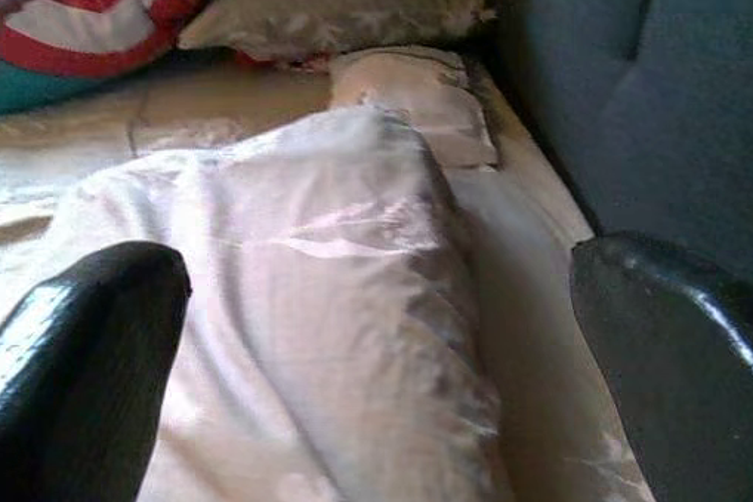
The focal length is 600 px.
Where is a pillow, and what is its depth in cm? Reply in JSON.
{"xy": [287, 14], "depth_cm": 80.9}
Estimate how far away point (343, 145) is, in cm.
51.4
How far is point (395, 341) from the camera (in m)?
0.353
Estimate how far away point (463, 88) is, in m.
0.778
